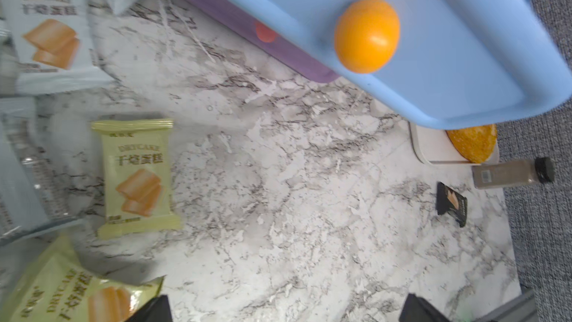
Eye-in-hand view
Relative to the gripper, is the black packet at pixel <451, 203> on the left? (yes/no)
no
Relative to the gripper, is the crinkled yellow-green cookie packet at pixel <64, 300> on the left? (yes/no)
yes
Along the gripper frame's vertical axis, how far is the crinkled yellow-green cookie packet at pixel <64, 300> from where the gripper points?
down by 4.6 centimetres
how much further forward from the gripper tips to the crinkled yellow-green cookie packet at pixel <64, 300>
3.7 centimetres
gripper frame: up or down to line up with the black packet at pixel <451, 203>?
down
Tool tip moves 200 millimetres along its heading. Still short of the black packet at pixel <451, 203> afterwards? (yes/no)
yes
